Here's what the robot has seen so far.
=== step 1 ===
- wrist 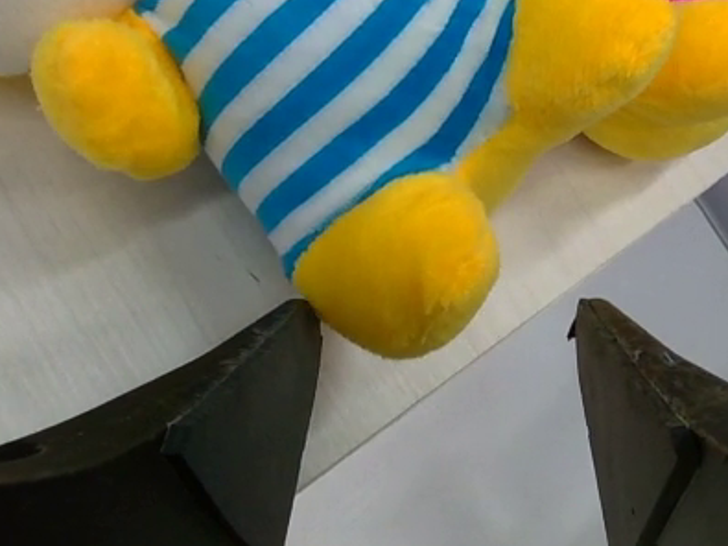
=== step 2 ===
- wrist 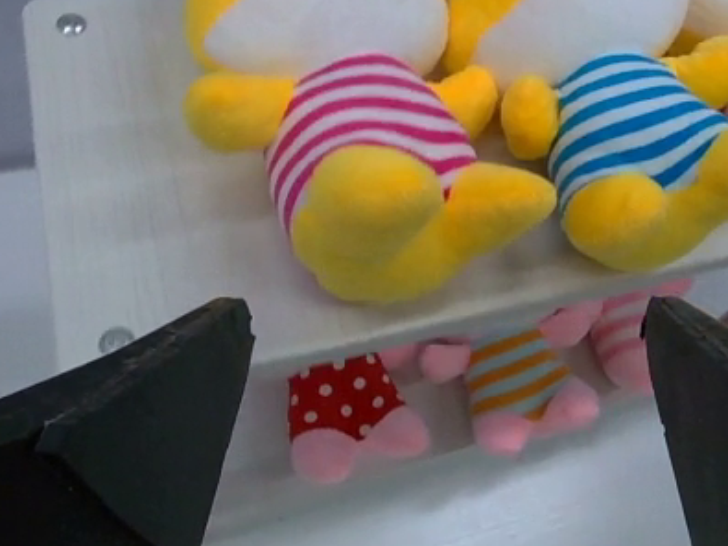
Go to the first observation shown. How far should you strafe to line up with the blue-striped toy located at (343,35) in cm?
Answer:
1.8 centimeters left
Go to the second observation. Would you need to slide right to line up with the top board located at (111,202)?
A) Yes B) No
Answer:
B
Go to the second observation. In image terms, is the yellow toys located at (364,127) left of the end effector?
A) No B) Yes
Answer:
B
